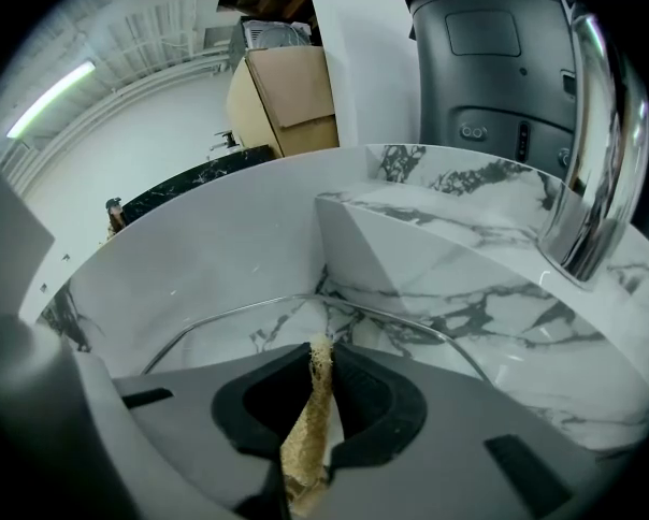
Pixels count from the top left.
Q: distance camera the sink basin at <428, 235>
a) 2.1 centimeters
b) 8.2 centimeters
c) 16.1 centimeters
d) 4.1 centimeters
A: b
Q: Estimate the camera's range to the surface at <320, 379>.
a) 16.7 centimeters
b) 9.2 centimeters
A: b
Q: I'd like the distance from the camera to the surface at <248, 375>.
a) 3.0 centimeters
b) 6.0 centimeters
A: b
Q: The sink basin at <428, 235> to the surface at <409, 218>, how far?
A: 1.7 centimeters
Q: What's the camera depth reading for the surface at <348, 141>?
a) 27.5 centimeters
b) 16.4 centimeters
c) 45.9 centimeters
A: c
Q: Tell me the distance from the camera to the surface at <409, 218>.
a) 9.3 centimeters
b) 1.5 centimeters
c) 2.8 centimeters
d) 5.1 centimeters
A: a
Q: Identify the one closer to the camera: the surface at <358, 265> or the surface at <386, 262>.
a) the surface at <386, 262>
b) the surface at <358, 265>
A: a
Q: What's the distance from my viewpoint to the surface at <195, 191>?
a) 9.2 centimeters
b) 19.4 centimeters
c) 41.0 centimeters
A: a
